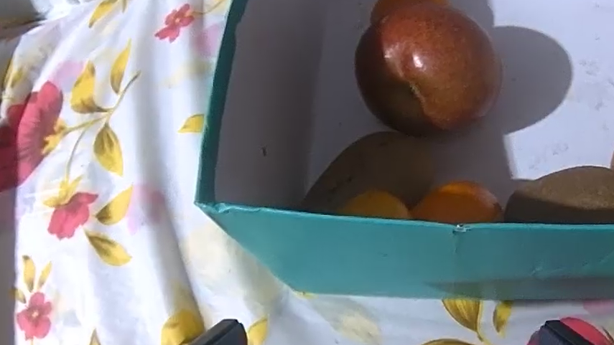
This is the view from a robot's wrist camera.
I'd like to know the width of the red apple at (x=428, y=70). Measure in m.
0.067 m

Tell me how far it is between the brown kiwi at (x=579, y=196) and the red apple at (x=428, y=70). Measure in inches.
That's roughly 3.2 in.

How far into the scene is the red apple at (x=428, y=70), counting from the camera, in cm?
Estimated at 22.5 cm.

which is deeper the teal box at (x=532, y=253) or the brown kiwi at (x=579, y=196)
The brown kiwi.

